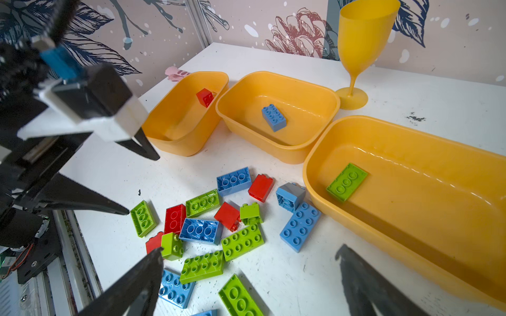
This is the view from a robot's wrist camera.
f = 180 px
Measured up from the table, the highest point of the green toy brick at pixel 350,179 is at 2cm.
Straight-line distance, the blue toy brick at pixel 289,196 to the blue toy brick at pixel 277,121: 18cm.
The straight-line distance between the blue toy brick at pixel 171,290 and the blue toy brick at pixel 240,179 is 19cm.
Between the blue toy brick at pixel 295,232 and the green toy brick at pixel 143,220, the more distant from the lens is the green toy brick.
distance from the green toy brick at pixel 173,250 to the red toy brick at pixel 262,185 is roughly 17cm
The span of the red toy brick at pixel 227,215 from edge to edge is 4cm.
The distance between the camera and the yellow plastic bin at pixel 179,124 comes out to 50cm.
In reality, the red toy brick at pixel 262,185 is 4cm wide.
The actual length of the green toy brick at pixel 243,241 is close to 6cm.
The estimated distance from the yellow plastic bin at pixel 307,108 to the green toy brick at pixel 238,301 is 36cm.
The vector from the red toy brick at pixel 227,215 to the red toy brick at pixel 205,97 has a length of 32cm.
